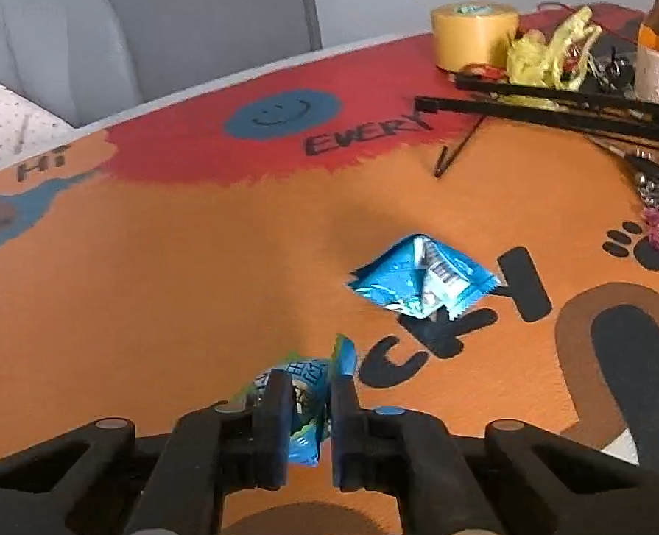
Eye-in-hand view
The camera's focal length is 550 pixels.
Find the depth of the spot at pixel (108, 204). Reply in plain English.
The z-distance from the camera to the spot at pixel (108, 204) is 35.4 cm.
Find the depth of the spot at pixel (375, 420). Reply in plain English.
The z-distance from the camera to the spot at pixel (375, 420) is 10.1 cm.
Find the depth of the spot at pixel (227, 121). Reply in plain English.
The z-distance from the camera to the spot at pixel (227, 121) is 43.0 cm.
